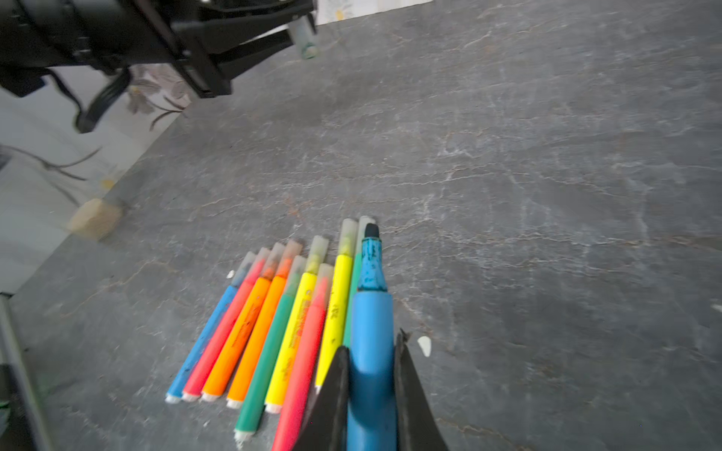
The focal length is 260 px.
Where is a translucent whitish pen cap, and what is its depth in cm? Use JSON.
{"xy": [319, 246], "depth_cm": 24.5}
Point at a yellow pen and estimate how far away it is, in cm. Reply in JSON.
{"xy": [337, 311], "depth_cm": 20.3}
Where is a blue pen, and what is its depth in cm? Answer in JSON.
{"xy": [174, 395], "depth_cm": 21.6}
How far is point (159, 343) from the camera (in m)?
0.27
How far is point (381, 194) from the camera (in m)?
0.26
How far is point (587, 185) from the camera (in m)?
0.20
